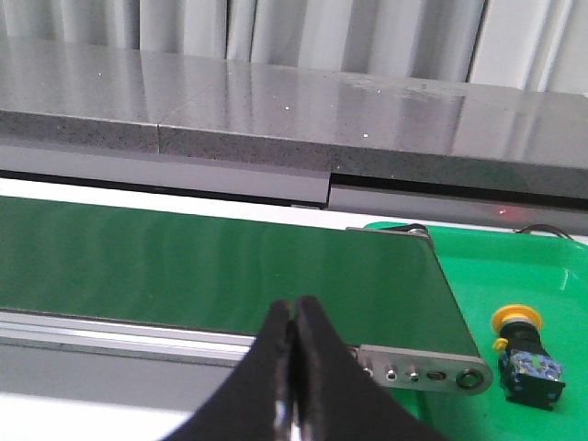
Sideways distance, fingertips to the green tray at (494, 270) (mm)?
Answer:
Right 213 mm
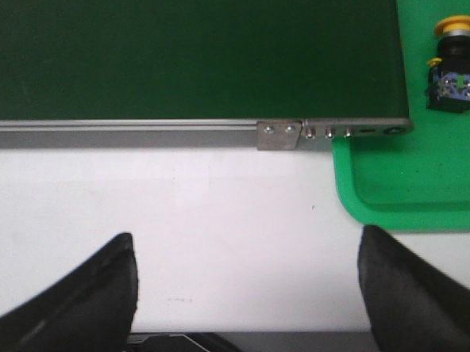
Sideways distance, fingertips to the green tray at (433, 177) (mm)?
Answer:
Right 155 mm
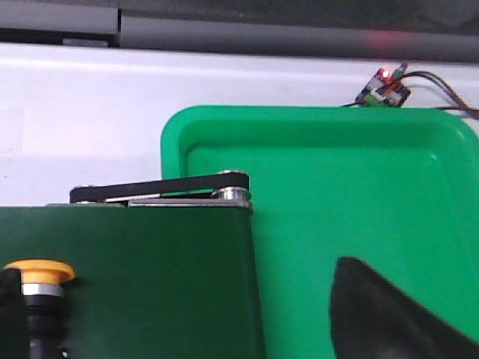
Sideways distance, fingertips to the green tray at (393, 189) (mm)?
Answer:
Right 166 mm
